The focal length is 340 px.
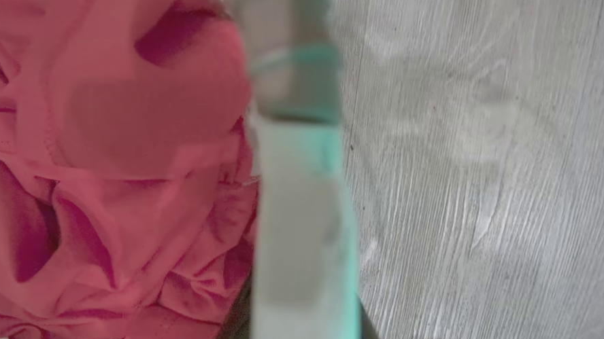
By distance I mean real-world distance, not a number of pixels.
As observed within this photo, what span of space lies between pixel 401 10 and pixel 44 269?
0.312m

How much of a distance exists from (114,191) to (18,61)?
0.204 feet

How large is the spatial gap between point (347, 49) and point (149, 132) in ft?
0.745

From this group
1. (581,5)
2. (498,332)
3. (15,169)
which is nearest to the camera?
(15,169)

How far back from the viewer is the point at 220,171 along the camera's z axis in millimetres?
145

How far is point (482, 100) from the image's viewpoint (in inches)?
11.59

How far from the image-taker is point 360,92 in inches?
12.20

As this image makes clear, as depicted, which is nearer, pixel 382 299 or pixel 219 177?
pixel 219 177

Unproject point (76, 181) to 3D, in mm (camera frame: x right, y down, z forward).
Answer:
(-88, 5, 127)

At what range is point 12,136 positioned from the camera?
131 millimetres

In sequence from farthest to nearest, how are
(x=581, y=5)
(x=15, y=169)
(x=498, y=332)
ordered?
(x=498, y=332) → (x=581, y=5) → (x=15, y=169)

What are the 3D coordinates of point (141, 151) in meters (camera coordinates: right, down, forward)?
(-0.062, -0.007, 0.128)

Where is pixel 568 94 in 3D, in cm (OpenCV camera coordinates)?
(22.2, -6.3, 28.3)

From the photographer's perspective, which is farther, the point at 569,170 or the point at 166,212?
the point at 569,170

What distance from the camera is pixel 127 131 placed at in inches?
4.85

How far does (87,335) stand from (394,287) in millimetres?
255

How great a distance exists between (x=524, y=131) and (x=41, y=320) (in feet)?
1.186

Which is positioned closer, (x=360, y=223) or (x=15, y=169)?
(x=15, y=169)

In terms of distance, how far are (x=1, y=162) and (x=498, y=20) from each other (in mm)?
351

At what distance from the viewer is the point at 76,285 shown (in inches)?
5.60

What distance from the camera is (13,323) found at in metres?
0.153

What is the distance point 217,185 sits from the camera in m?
0.147

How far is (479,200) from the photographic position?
301mm
